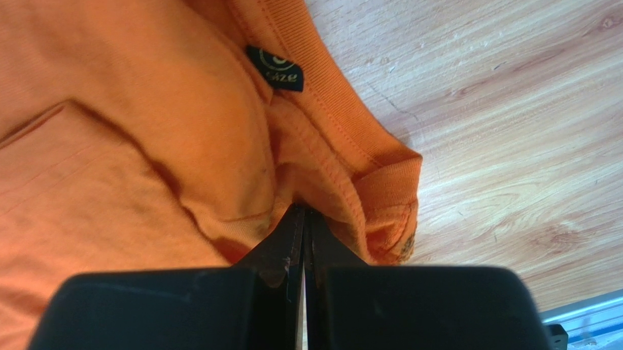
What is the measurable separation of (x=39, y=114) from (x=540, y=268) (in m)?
0.30

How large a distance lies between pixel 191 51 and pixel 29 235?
12.1cm

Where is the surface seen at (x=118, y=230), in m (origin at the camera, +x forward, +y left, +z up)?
(0.147, 0.088, -0.025)

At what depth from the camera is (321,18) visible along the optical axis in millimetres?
109

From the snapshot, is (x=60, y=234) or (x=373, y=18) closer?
(x=373, y=18)

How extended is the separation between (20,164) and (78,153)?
0.079ft

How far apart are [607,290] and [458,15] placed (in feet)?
0.96

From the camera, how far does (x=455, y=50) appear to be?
0.12 m

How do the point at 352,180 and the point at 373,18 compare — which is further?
the point at 352,180

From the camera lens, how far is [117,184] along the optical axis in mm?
133

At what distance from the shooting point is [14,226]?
0.14 m

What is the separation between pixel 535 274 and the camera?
24.0 centimetres

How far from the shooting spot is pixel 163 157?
0.415 ft

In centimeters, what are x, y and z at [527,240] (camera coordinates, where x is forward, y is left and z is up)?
(21.0, -13.8, -4.2)

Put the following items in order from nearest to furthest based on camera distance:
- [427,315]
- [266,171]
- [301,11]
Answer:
[427,315]
[301,11]
[266,171]

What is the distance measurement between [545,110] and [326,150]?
10.0cm

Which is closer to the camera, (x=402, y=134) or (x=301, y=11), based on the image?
(x=301, y=11)

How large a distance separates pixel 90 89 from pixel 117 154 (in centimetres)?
2.6

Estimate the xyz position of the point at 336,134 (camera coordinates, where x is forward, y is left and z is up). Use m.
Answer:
(0.134, -0.010, 0.017)

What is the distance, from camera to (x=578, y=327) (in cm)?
31.3

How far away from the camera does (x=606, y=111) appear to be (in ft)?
0.49

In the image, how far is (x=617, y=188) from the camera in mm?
187

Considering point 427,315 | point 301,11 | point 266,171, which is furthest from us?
point 266,171
